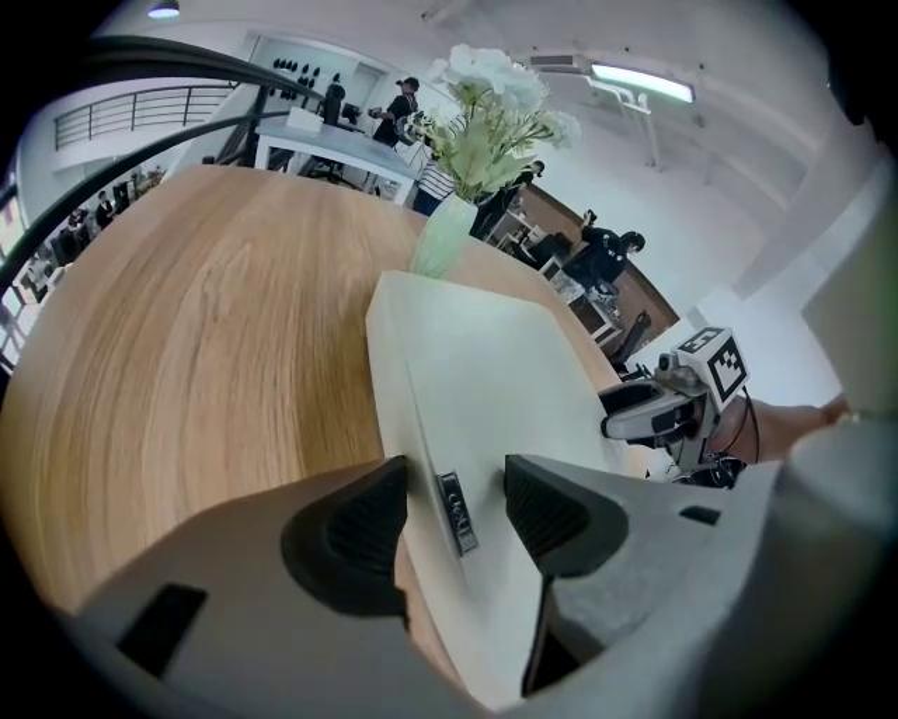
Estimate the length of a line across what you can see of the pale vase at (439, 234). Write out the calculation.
True span ≈ 5.1 cm
Edge pixels: (424, 228), (463, 246)
Span in the image = √((463 - 424)² + (246 - 228)²) = 43 px
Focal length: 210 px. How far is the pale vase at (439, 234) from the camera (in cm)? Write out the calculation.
Distance from the camera = focal length × true span / span in the image = 210 × 5.1 / 43 = 24.9 cm
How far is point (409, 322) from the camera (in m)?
0.148
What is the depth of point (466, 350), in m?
0.126
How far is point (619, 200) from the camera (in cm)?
223.9
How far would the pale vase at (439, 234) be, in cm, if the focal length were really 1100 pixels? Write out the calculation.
Distance from the camera = focal length × true span / span in the image = 1100 × 5.1 / 43 = 130.5 cm
